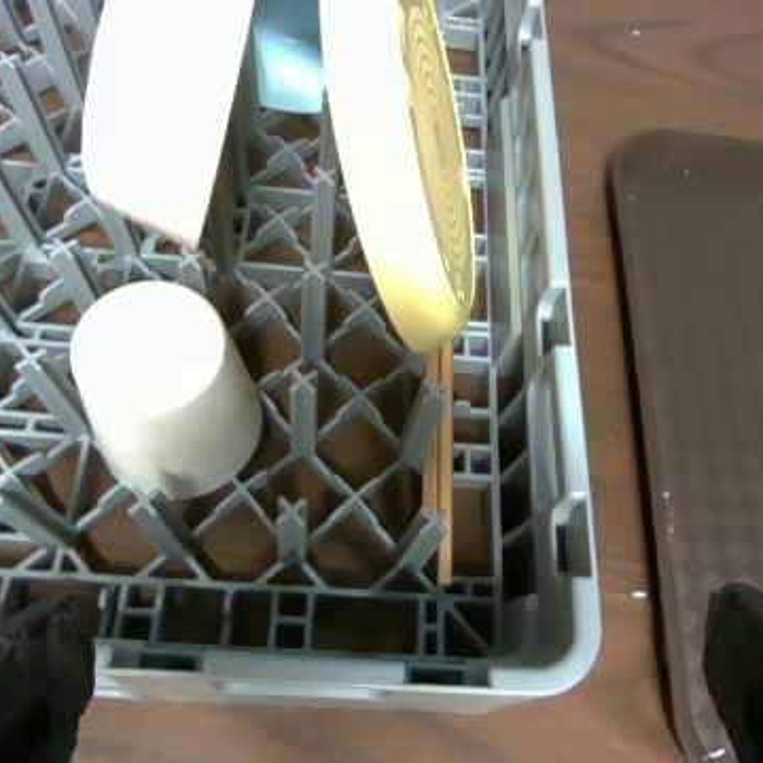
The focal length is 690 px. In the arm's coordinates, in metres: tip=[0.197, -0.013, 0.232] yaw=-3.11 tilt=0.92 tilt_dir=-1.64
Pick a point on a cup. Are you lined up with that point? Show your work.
Cup: at (166, 393)
Spot straight below the gripper: (328, 681)
Offset right in the picture ≈ -0.064 m
Offset up in the picture ≈ 0.097 m
Picture right, in the arm's axes = (cos(yaw), sin(yaw)) = (cos(-3.11), sin(-3.11)) = (-1.000, -0.032)
Picture up, in the arm's axes = (-sin(yaw), cos(yaw)) = (0.032, -1.000)
Move = offset right × picture right + offset up × picture up = -0.064 × (-1.000, -0.032) + 0.097 × (0.032, -1.000) = (0.067, -0.095) m
Target = tip + move = (0.197, -0.013) + (0.067, -0.095) = (0.264, -0.108) m
Distance to move = √(0.067² + (-0.095)²) = 0.116 m
Lined up (within 0.02 m)? 0.116 ≥ 0.02, so no
